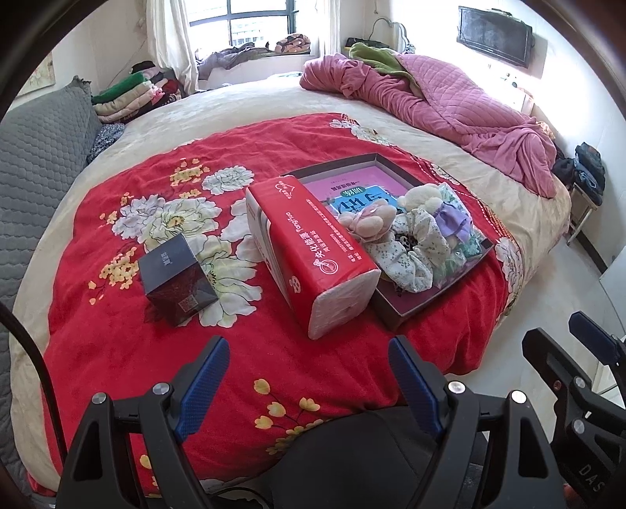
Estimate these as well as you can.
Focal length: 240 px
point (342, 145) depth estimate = 51 centimetres
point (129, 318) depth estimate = 26 centimetres
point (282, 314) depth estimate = 28 centimetres
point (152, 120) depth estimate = 93 centimetres
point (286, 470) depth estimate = 18 centimetres
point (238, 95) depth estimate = 101 centimetres
